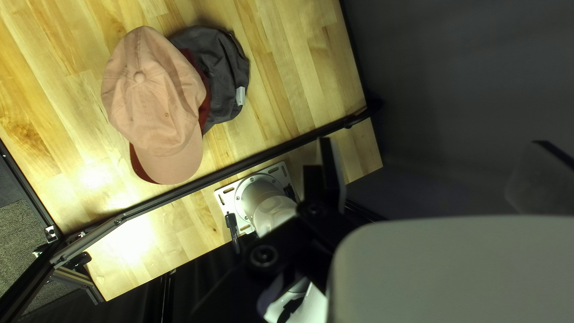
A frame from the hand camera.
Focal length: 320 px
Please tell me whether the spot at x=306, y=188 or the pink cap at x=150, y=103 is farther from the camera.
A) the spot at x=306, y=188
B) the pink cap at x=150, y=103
B) the pink cap at x=150, y=103
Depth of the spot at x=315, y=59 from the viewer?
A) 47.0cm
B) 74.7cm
B) 74.7cm
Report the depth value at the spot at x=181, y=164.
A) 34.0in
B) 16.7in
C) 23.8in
C) 23.8in
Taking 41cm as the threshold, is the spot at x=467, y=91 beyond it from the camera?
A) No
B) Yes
B) Yes
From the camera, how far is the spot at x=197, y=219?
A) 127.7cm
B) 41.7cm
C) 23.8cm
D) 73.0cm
D) 73.0cm
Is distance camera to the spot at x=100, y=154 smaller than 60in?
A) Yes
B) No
A) Yes
